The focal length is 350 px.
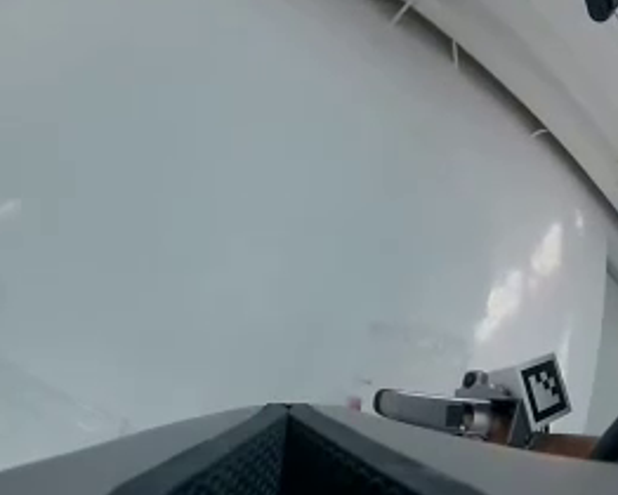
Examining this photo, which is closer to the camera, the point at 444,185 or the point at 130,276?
the point at 130,276

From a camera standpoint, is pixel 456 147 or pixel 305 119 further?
pixel 456 147

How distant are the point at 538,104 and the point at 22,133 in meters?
2.279

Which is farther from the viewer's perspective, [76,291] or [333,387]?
[333,387]

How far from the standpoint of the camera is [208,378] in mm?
936

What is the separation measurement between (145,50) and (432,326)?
141.2 cm

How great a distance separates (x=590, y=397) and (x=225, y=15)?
2.765 meters

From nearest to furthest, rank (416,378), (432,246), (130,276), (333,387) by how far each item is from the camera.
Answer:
(416,378) → (130,276) → (333,387) → (432,246)

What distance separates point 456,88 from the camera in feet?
5.264

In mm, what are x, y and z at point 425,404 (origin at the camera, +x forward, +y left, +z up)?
(311, -110, -147)

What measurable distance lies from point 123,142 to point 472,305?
1.421 meters

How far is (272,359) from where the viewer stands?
3.353ft

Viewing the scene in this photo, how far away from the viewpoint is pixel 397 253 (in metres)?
1.274

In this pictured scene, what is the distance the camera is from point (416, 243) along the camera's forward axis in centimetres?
132.0

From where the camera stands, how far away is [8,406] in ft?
2.235

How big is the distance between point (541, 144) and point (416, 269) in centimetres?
134.1

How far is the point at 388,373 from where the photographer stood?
2.573ft

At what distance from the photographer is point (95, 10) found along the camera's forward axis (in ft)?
3.064

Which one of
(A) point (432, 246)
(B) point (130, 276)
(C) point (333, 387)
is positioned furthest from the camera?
(A) point (432, 246)

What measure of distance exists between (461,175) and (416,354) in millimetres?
996

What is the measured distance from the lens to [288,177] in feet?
3.735

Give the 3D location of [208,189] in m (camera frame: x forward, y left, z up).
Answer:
(1.022, 0.300, 0.173)

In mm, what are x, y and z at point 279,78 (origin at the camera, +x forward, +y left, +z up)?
(1186, 102, 607)
